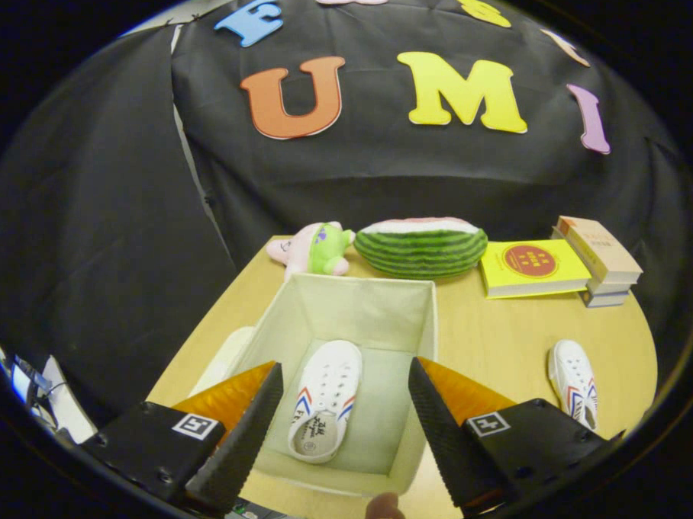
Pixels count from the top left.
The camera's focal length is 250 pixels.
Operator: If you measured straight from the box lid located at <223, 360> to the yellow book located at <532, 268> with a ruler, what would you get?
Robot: 27 in
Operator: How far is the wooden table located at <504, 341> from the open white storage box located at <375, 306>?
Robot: 11 in
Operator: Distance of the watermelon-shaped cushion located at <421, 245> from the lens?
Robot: 18 in
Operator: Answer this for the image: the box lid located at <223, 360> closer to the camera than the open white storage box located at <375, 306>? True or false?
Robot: false
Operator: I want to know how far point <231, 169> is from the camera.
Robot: 30 in
